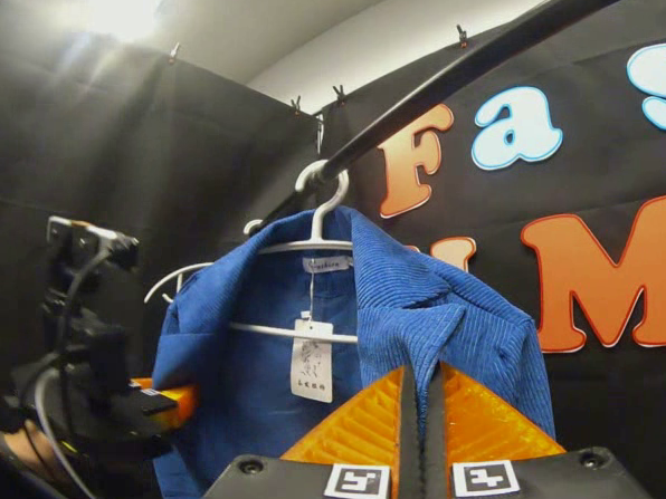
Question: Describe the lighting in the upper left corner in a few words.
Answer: Bright glare from a light

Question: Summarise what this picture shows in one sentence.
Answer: Robot grippers with orange fingers are at a blue corduroy jacket hanging on a white hanger from a black rod, in front of a dark backdrop with colourful letters.

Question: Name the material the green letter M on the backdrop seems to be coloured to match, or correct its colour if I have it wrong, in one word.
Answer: Orange

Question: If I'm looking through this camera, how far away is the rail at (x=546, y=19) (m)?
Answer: 0.108 m

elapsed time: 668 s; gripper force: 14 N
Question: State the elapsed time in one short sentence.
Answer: The elapsed time is 668 s.

